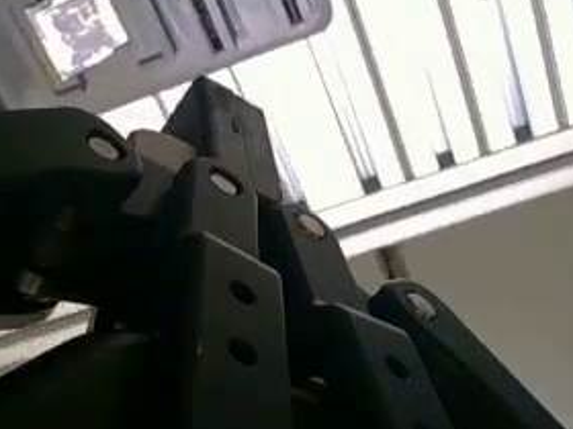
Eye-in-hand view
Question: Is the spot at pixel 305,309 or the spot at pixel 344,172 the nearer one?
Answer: the spot at pixel 305,309

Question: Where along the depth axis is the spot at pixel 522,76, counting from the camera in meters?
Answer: 0.401 metres

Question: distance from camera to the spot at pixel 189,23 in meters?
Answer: 0.354 metres

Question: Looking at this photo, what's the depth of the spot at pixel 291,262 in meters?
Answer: 0.114 metres

